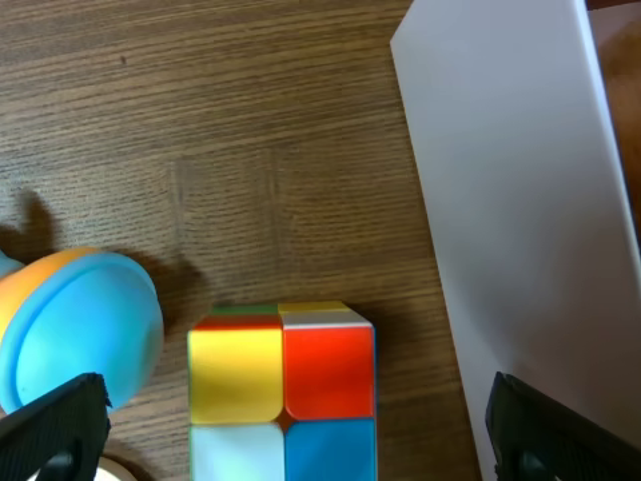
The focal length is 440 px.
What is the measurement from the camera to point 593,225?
0.285 feet

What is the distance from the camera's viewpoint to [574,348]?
0.328ft

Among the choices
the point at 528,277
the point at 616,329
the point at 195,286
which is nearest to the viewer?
the point at 616,329

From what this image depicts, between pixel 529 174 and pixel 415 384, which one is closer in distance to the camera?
pixel 529 174

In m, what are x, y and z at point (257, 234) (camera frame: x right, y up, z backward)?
(-0.024, 0.002, -0.166)

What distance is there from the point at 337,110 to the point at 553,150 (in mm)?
94

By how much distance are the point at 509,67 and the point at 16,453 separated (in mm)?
121

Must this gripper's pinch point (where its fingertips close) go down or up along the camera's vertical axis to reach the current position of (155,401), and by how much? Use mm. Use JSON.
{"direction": "down", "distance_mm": 27}

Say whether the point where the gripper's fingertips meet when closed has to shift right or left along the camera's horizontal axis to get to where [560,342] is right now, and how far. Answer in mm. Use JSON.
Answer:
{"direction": "right", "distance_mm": 62}

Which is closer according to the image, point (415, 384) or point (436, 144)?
point (436, 144)

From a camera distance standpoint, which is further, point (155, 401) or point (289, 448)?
point (155, 401)

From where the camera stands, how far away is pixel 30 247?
0.514 ft

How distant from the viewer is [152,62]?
16.4 centimetres

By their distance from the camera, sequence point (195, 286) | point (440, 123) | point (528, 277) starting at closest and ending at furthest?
point (528, 277), point (440, 123), point (195, 286)

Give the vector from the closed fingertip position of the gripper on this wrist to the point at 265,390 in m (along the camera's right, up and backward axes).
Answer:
(-0.009, -0.006, -0.019)

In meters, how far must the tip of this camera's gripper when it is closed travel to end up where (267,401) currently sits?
0.023

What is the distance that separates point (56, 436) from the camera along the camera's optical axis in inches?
2.90

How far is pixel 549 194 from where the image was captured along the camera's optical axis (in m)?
0.097

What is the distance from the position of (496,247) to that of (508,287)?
12 millimetres

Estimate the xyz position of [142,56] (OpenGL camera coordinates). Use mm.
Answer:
(-69, 71, -163)

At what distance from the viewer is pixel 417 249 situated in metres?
0.172

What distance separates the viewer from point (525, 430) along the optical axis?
8.1 cm

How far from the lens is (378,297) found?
0.556ft

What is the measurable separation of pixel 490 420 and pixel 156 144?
0.466ft

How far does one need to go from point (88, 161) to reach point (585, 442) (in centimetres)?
17.0

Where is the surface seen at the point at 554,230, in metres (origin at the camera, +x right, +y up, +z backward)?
(0.052, 0.002, -0.098)

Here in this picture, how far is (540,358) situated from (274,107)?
0.405 ft
